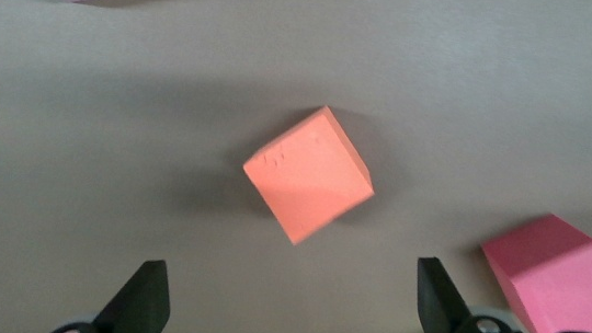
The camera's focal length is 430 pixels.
How close are the fingertips to the orange block at pixel 310,174, distance-wise? (Unit: inches) Return JSON.
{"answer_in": 4.0}
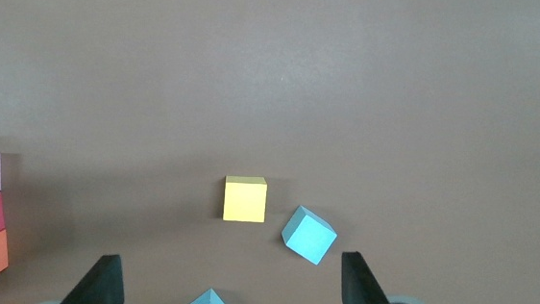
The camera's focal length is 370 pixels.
How close are the fingertips to the yellow cube at pixel 246,191, distance-wise? (Unit: inches) Return JSON.
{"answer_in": 15.9}
